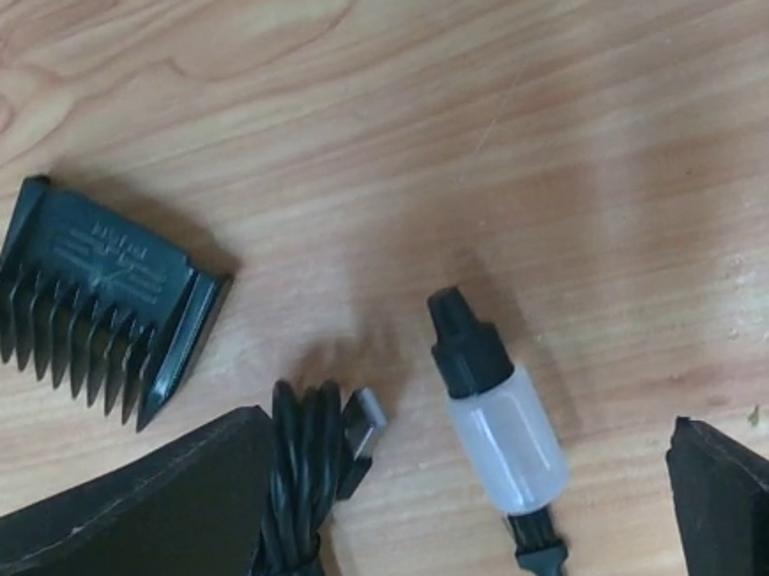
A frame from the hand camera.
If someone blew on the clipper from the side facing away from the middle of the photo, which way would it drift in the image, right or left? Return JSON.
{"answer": "right"}
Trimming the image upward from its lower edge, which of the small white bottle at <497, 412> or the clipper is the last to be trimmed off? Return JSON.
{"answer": "the clipper"}
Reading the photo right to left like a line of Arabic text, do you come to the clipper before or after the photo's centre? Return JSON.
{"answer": "after"}
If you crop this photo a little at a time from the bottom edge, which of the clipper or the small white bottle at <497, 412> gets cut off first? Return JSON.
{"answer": "the small white bottle"}
